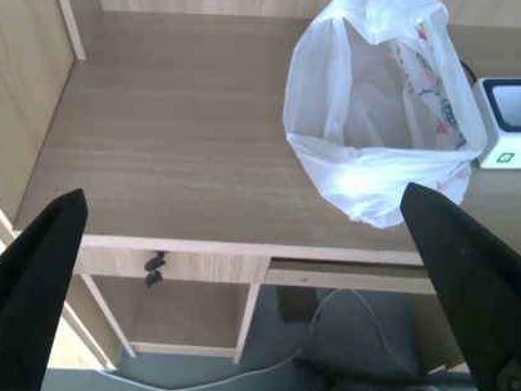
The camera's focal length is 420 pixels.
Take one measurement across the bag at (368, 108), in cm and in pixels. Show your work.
True span ≈ 21.4 cm
Edges: (287, 135), (464, 77)
Apparent span = √((464 - 287)² + (135 - 77)²) = 186 px
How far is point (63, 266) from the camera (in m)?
0.113
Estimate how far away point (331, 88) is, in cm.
56.0
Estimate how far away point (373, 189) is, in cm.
45.6
